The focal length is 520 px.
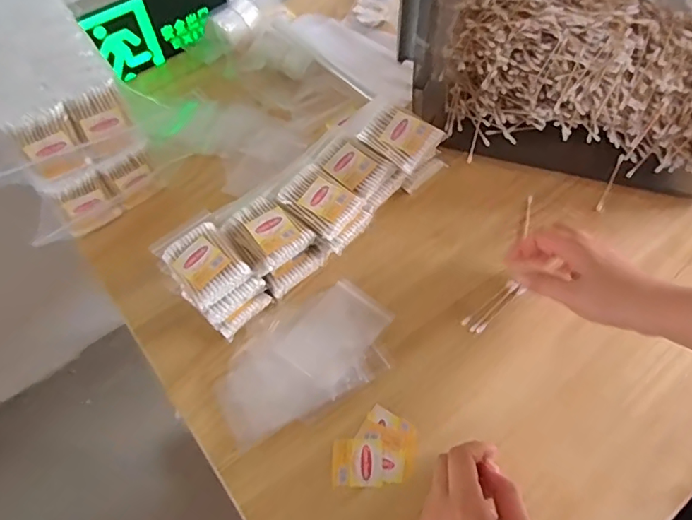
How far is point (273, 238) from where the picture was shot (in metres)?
0.50

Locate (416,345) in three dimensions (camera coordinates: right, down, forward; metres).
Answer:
(0.068, 0.082, 0.504)

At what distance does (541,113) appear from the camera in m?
0.61

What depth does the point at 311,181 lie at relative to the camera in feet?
1.71

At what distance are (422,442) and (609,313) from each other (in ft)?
0.62

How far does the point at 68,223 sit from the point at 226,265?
0.664 feet

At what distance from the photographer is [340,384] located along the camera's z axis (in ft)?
1.57

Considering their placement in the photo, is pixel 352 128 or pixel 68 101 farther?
pixel 352 128

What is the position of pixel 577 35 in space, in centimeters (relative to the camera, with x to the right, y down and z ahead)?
(25.1, -24.4, 56.7)

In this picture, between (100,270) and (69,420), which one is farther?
(69,420)

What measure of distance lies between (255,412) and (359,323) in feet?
0.41

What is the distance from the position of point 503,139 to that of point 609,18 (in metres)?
0.16

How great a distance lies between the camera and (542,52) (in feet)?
1.94

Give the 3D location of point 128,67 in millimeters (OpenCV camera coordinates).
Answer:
(-298, -264, 715)

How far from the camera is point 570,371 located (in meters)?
0.48

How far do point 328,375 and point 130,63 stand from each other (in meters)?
0.52

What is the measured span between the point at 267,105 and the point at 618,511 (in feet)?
1.86

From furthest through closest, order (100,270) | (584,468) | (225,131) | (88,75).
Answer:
(225,131)
(100,270)
(88,75)
(584,468)

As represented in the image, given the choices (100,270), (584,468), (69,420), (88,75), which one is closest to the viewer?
(584,468)

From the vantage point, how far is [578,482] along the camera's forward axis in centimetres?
44.2

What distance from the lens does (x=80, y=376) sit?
1014mm

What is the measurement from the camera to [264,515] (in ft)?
1.42
